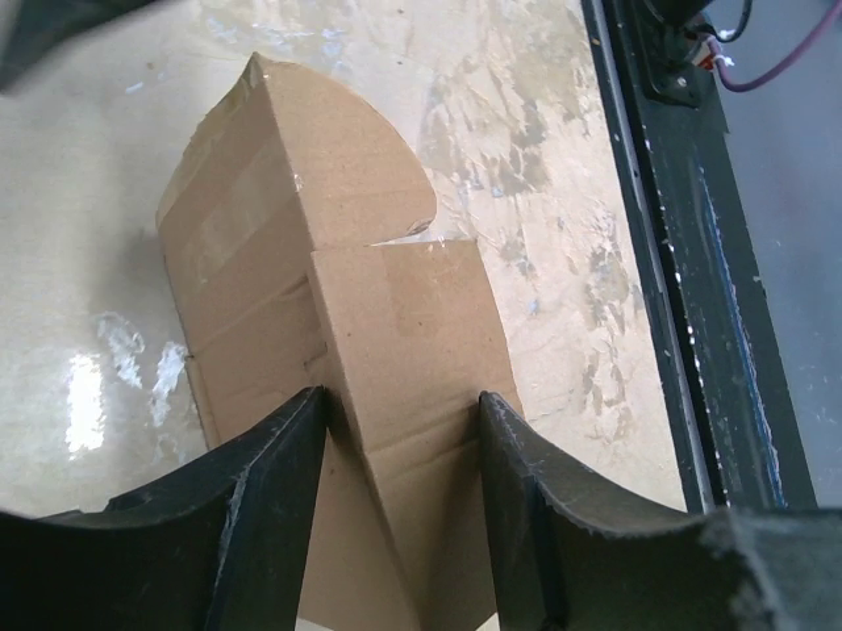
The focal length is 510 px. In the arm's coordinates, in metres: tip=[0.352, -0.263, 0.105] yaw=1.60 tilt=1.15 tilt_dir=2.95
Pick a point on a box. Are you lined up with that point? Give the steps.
Box: at (287, 189)
Where the gripper would land if lowered straight down: (401, 404)
Gap right in the image ≈ -0.038 m
Gap up in the image ≈ 0.054 m
Image right, in the arm's axes = (cos(yaw), sin(yaw)) = (cos(1.60), sin(1.60)) = (-0.029, 1.000)
Image up, in the arm's axes = (-sin(yaw), cos(yaw)) = (-1.000, -0.029)
Move = gap right × image right + gap up × image up = -0.038 × (-0.029, 1.000) + 0.054 × (-1.000, -0.029) = (-0.053, -0.040) m
New position = tip + move = (0.352, -0.263) + (-0.053, -0.040) = (0.299, -0.303) m
Length of the move = √((-0.053)² + (-0.040)²) = 0.066 m
Lined up (within 0.02 m)? 0.066 ≥ 0.02, so no
